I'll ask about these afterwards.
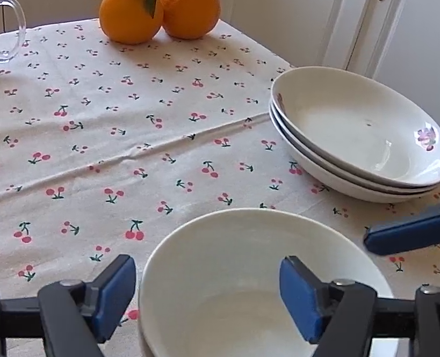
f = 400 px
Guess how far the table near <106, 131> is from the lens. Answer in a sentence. The depth at the table near <106, 131> is 0.330 meters.
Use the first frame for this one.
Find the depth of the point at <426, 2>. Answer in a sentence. The camera's distance to the point at <426, 2> comes out to 0.794 meters.
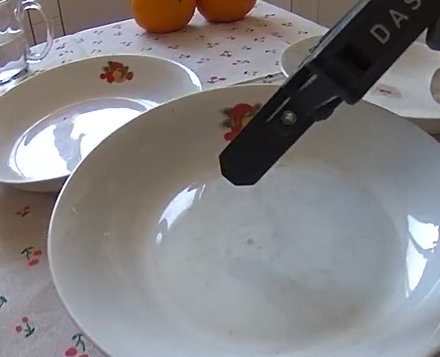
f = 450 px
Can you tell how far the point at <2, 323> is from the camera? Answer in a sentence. Along the camera's viewing axis, the point at <2, 323> is 0.206 meters out.
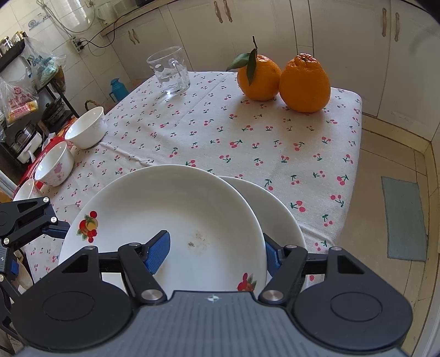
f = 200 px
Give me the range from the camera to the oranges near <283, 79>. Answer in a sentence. From the lens, the oranges near <283, 79> are about 0.255 meters away.
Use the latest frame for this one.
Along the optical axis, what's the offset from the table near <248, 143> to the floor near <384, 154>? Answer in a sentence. Seen from the camera, the floor near <384, 154> lies further off than the table near <248, 143> by about 0.485 meters.
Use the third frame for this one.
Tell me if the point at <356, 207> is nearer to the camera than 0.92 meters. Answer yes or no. yes
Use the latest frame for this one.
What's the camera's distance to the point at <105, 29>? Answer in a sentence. By my estimate, the point at <105, 29> is 1.168 meters from the camera.
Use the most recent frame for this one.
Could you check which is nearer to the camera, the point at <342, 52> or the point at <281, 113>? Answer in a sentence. Of the point at <281, 113> and the point at <342, 52>, the one nearer the lens is the point at <281, 113>.
